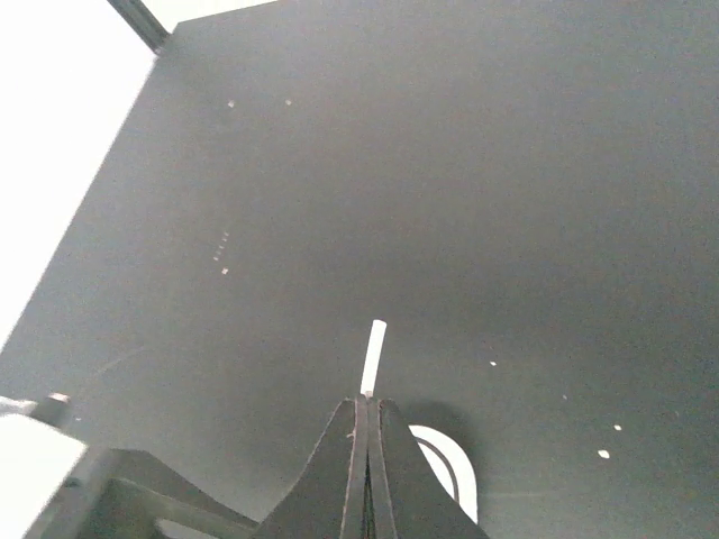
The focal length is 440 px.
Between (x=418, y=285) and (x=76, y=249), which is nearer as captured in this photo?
(x=418, y=285)

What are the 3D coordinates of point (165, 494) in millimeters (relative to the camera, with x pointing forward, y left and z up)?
(185, 80, -95)

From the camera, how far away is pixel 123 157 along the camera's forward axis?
1.866ft

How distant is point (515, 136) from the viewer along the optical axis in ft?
1.187

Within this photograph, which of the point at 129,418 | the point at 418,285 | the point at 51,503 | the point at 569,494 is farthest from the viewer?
the point at 129,418

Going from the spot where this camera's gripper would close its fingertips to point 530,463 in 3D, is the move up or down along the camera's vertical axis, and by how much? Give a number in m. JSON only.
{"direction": "down", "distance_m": 0.084}

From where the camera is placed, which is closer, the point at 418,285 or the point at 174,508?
the point at 174,508

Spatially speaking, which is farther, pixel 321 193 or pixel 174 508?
pixel 321 193

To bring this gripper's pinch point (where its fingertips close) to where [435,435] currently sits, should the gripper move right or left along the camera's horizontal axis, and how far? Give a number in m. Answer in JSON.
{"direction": "right", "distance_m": 0.046}

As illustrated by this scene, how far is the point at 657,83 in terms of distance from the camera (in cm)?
33.4

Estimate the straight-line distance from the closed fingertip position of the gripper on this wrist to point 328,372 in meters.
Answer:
0.248

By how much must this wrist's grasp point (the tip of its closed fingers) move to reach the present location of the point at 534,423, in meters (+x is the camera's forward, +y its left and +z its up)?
(0.177, -0.109, -0.062)

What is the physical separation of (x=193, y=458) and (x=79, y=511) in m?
0.197

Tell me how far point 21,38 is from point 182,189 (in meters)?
0.281

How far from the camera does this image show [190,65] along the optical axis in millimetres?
601

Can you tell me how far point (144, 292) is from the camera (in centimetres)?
45.1

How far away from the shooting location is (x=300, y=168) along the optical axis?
439 millimetres

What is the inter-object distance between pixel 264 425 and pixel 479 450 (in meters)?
0.162

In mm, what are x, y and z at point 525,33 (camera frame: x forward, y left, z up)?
(403, -158, 220)

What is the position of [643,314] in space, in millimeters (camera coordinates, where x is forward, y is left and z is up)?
(274, -182, -28)

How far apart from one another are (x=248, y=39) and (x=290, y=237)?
1.075 ft

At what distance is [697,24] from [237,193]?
0.423 m

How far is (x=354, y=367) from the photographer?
0.332 metres

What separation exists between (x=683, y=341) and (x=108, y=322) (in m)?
0.493

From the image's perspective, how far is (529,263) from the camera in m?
0.315

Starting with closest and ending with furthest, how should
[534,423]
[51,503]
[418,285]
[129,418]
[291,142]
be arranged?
1. [51,503]
2. [534,423]
3. [418,285]
4. [129,418]
5. [291,142]

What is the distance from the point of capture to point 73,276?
1.664 ft
